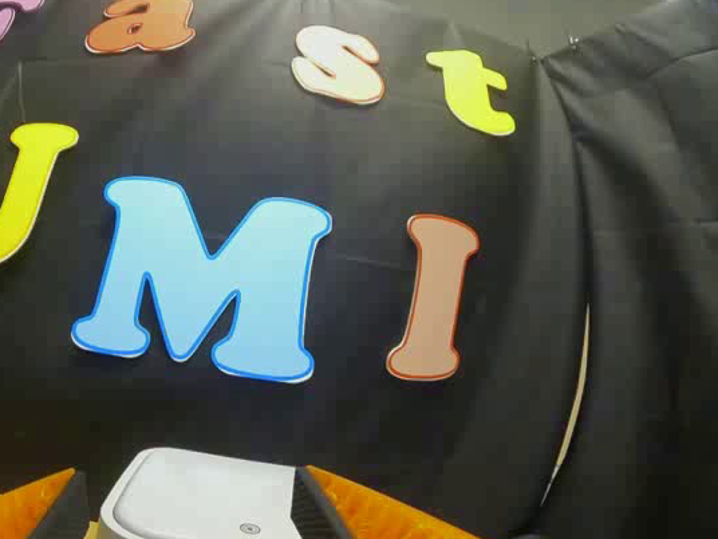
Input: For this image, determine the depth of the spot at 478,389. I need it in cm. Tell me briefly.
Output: Estimated at 72.8 centimetres.
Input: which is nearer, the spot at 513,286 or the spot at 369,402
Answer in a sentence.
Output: The spot at 369,402 is nearer.
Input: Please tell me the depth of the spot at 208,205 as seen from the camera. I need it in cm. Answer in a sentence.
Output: The depth is 58.6 centimetres.
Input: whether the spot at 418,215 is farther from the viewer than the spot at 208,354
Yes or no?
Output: yes
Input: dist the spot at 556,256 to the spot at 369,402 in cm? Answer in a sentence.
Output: That's roughly 48.8 centimetres.
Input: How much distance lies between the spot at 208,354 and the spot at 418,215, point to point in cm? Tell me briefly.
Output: Roughly 42.0 centimetres.
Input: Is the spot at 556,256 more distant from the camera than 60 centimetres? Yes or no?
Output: yes
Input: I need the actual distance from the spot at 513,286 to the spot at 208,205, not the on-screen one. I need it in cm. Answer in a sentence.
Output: That's roughly 56.1 centimetres.
